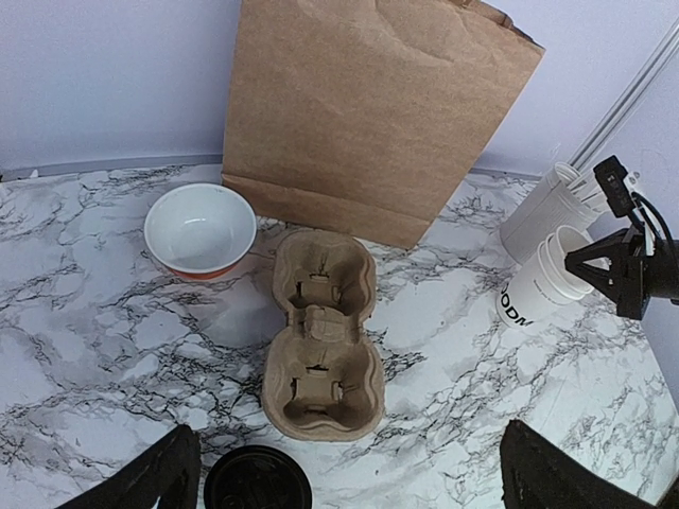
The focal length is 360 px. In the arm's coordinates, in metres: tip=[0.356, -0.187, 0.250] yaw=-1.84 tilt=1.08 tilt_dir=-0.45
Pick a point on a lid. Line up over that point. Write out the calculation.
Lid: at (257, 480)
Where the gripper would land: (272, 470)
Gap right in the image ≈ -0.012 m
Gap up in the image ≈ -0.010 m
Image right, in the arm's axes = (cos(yaw), sin(yaw)) = (cos(-1.84), sin(-1.84)) = (-0.266, -0.964)
Image up, in the arm's axes = (-sin(yaw), cos(yaw)) = (0.964, -0.266)
Move = gap right × image right + gap up × image up = -0.012 × (-0.266, -0.964) + (-0.010) × (0.964, -0.266) = (-0.006, 0.014) m
Target = tip + move = (0.356, -0.187) + (-0.006, 0.014) = (0.350, -0.173) m
Distance to move = √((-0.006)² + 0.014²) = 0.015 m
Lined up already (within 0.02 m)? 0.015 < 0.02, so yes
